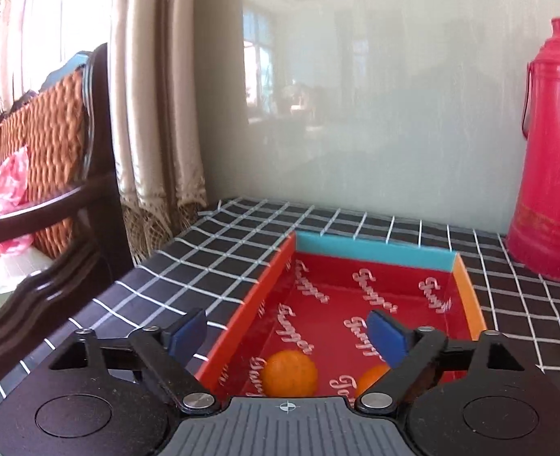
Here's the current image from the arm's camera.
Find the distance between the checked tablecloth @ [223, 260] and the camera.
Somewhere near 0.362 meters.
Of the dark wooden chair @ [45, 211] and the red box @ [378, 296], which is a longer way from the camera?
The dark wooden chair, I'd say.
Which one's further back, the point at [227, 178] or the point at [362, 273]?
I think the point at [227, 178].
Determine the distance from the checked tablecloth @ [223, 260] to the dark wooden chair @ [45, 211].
About 0.363 meters apart.
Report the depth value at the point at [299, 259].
0.300 meters.
